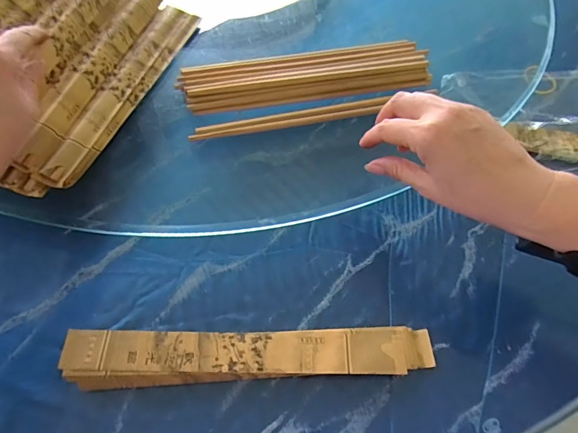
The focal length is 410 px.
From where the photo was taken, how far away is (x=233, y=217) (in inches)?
16.12

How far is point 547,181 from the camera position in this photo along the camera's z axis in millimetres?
269

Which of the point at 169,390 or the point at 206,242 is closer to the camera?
the point at 169,390

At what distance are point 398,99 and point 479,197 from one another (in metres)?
0.099

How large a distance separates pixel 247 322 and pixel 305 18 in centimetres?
37.4

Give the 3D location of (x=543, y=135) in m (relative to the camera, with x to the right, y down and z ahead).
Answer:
(0.280, -0.089, 0.446)

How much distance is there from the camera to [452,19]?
1.724 feet

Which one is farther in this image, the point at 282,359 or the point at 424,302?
the point at 424,302

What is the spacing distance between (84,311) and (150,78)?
0.801 feet

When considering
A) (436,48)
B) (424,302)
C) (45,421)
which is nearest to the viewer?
(45,421)

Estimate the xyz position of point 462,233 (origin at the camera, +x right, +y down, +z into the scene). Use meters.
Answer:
(0.170, 0.016, 0.400)

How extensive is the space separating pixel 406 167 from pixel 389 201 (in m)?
0.096

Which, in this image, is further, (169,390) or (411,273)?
(411,273)

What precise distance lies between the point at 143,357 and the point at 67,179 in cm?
16.8

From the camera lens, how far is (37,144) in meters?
0.357

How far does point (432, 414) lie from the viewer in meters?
0.321

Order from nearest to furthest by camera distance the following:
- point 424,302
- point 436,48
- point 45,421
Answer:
1. point 45,421
2. point 424,302
3. point 436,48

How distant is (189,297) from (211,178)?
0.414 feet

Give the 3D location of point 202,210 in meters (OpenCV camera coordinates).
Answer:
(-0.085, -0.006, 0.405)

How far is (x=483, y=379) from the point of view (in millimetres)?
334

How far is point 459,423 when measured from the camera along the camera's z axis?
0.318 meters

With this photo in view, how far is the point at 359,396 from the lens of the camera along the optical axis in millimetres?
325

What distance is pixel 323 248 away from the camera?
0.388 m
